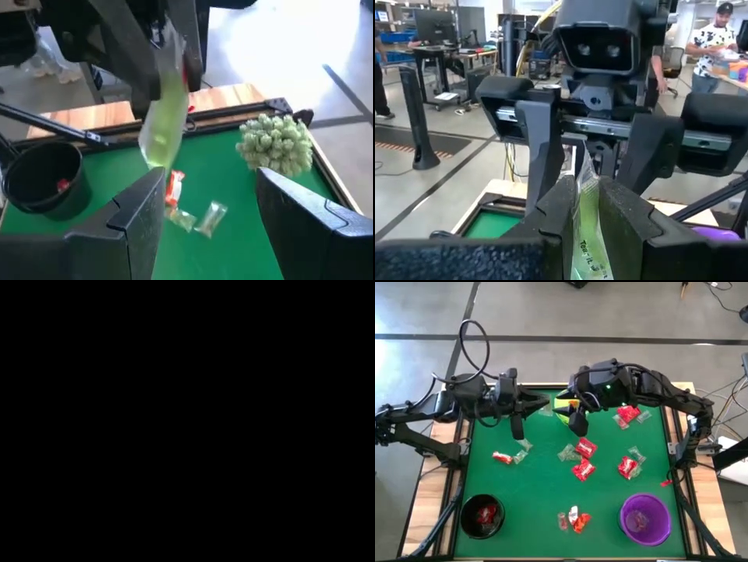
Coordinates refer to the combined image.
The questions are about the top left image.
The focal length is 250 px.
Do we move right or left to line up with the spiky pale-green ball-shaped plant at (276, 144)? right
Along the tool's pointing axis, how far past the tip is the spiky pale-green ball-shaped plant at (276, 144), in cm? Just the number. 35.9
